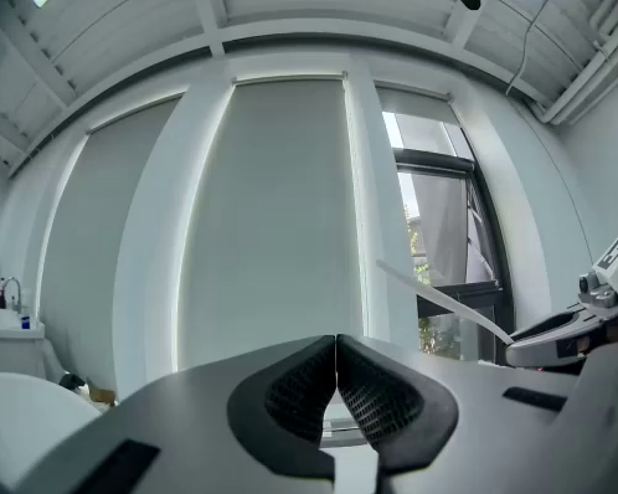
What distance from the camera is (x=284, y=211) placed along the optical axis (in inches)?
32.85

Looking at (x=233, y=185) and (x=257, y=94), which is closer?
(x=233, y=185)

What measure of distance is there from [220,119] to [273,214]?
79.7cm

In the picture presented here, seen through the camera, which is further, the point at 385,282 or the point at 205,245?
the point at 205,245

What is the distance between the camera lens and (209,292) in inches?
30.48

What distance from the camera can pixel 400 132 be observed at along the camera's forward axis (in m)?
1.146

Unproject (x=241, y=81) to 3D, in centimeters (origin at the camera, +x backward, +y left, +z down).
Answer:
(-109.6, 53.7, -120.4)

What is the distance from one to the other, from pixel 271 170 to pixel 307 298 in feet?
2.065

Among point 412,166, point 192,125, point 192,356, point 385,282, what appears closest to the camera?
point 385,282

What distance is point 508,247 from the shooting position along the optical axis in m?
0.745

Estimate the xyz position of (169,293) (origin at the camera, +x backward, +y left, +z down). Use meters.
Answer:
(-0.754, 0.632, 0.206)

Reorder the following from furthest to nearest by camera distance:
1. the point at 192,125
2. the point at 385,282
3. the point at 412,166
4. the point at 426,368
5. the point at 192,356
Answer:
the point at 412,166
the point at 192,125
the point at 192,356
the point at 385,282
the point at 426,368

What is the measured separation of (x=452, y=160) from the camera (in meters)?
0.968

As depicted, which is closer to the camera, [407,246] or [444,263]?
[407,246]

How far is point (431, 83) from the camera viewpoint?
3.252 ft

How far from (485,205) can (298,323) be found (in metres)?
1.329

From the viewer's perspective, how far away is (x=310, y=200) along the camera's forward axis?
0.839 meters

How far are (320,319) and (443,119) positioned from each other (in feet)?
5.247

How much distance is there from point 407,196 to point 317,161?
0.718 metres

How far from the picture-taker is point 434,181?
1.162m

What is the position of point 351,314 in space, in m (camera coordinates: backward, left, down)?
(-0.710, -0.166, 0.272)

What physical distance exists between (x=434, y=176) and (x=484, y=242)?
1.943 feet

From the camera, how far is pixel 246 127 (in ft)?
3.236
